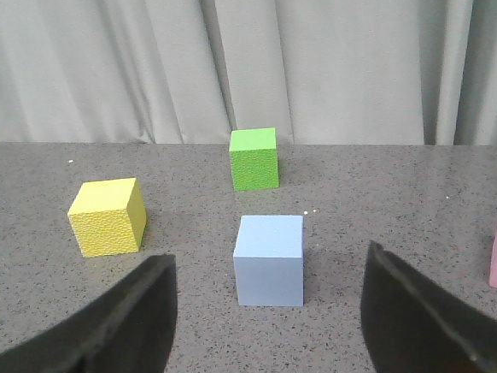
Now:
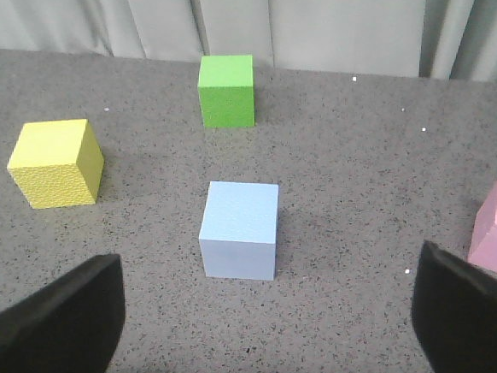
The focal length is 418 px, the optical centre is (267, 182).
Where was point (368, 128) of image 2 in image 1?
[382, 184]
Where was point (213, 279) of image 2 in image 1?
[246, 307]
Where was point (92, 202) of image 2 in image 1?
[136, 250]
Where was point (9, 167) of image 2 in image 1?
[70, 213]
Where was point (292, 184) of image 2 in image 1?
[315, 229]
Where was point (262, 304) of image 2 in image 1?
[293, 327]
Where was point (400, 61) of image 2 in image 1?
[406, 132]
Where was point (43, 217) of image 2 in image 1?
[92, 263]
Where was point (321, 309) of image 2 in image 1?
[350, 329]
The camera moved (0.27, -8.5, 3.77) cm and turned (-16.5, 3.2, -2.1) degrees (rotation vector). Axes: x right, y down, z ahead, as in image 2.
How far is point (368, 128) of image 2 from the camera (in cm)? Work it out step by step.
In image 1: (382, 184)
Lens distortion: small
Corrected for the turn = (382, 184) rotated by (16.5, -3.2, 2.1) degrees = (363, 65)
Disparity in y = 65 - 128 = -63 px
Pixels from centre = 65 - 182 = -117 px
Depth = (focal length * move down - pixels from centre * move ahead) / disparity = (418 * (-8.5) - (-117) * 3.77) / (-63) = (-3553 - (-441.09)) / (-63) = -3111.91 / (-63) = 49.4 cm
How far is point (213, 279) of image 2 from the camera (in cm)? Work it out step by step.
In image 1: (246, 307)
Lens distortion: small
Corrected for the turn = (246, 307) rotated by (16.5, -3.2, 2.1) degrees = (221, 182)
Disparity in y = 182 - 279 = -97 px
Pixels from centre = 182 - 182 = 0 px
Depth = (focal length * move down - pixels from centre * move ahead) / disparity = (418 * (-8.5) - 0 * 3.77) / (-97) = (-3553 - 0) / (-97) = -3553 / (-97) = 36.6 cm
